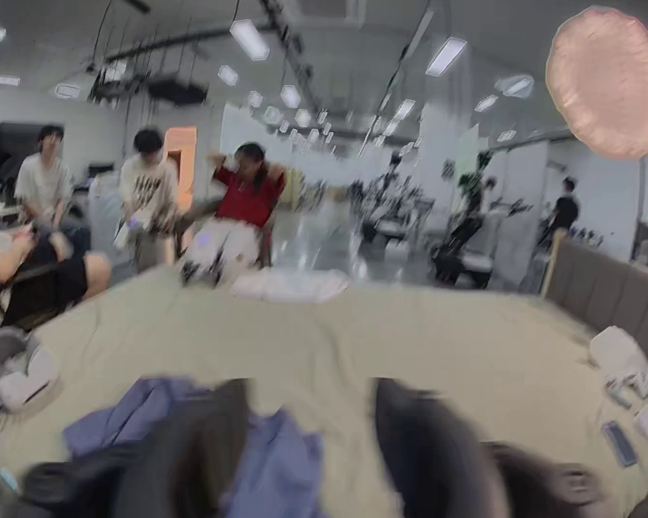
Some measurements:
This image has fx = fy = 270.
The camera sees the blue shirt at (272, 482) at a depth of 0.29 m.
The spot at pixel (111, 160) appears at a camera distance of 5.44 m.
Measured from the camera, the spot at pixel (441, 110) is 5.35 m away.
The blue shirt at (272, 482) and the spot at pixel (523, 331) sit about 0.97 m from each other.
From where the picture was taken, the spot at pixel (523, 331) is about 0.81 m away.
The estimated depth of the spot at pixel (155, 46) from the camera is 3.66 m.
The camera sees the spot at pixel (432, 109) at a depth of 5.40 m.
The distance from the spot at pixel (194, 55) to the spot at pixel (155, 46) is 2.01 m.
